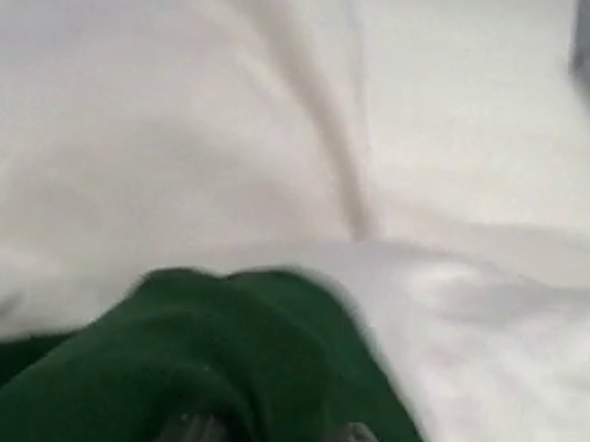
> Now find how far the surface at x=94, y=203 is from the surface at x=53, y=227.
My estimate is 0.014 metres.
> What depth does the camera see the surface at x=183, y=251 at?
Close to 0.263 metres.
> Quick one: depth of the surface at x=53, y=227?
It's about 0.251 metres away.
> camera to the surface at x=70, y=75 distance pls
It's 0.261 metres away.
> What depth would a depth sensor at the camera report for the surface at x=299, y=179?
About 0.278 metres.
